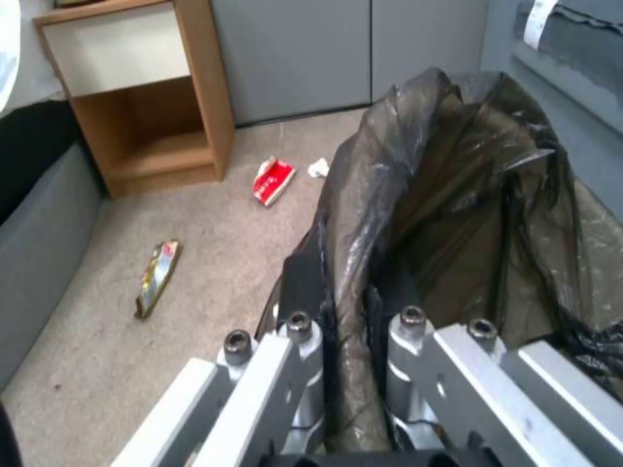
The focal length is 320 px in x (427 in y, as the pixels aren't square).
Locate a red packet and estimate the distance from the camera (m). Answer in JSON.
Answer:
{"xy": [273, 179], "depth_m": 1.009}

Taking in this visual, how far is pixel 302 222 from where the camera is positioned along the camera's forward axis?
2.991 feet

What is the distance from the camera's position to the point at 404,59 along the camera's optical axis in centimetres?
123.1

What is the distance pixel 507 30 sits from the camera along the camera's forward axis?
3.245ft

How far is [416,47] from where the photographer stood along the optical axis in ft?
3.965

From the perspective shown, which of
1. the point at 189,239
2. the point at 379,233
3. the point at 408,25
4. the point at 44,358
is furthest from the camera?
the point at 408,25

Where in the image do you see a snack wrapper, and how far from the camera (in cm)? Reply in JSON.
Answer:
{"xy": [156, 278], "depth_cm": 81.0}

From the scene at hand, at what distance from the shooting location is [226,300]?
0.767 meters

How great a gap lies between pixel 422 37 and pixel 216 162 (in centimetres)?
83.5

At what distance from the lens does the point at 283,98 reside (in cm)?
130.2

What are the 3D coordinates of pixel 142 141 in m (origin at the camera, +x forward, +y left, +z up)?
(1.221, 0.649, 0.274)

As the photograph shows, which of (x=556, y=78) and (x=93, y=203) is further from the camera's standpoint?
(x=93, y=203)

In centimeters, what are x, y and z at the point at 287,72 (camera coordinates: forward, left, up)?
(124.8, 9.0, 48.1)

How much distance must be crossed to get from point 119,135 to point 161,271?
0.558 meters

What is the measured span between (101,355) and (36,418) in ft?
0.430

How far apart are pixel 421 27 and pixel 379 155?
1242mm

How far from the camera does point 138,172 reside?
3.566 ft

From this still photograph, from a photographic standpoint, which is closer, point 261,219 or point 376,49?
point 261,219

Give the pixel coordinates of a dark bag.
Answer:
[468, 195]

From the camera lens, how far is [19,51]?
0.730m
